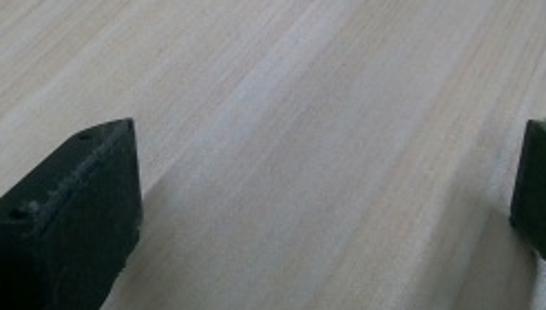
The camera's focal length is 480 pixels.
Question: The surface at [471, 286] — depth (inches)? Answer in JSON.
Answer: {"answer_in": 3.9}

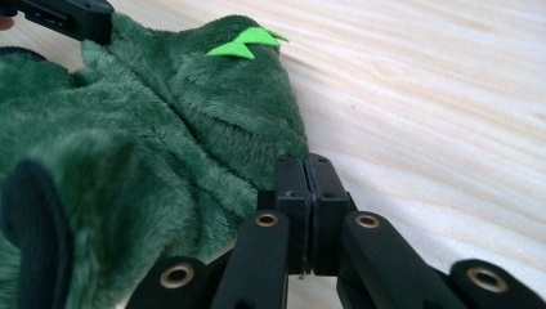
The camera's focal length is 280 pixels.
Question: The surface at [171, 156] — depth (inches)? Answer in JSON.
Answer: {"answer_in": 4.0}

